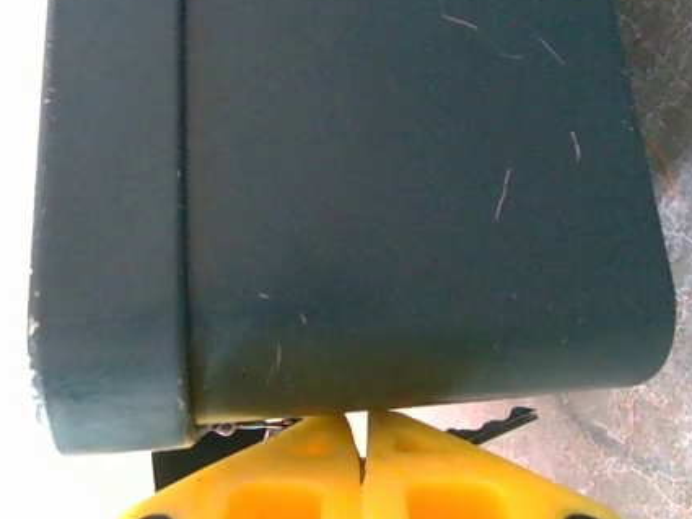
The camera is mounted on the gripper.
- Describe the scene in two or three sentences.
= A large, dark teal object with rounded corners and light scratches fills most of the view, with a groove running along its left side. Yellow gripper fingers reach up to its lower edge. Behind it are a bright white area on the left and a mottled, stone-like surface on the right.
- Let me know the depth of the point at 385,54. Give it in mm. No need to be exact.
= 81
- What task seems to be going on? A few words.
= Gripping or touching a dark object
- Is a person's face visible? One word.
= No
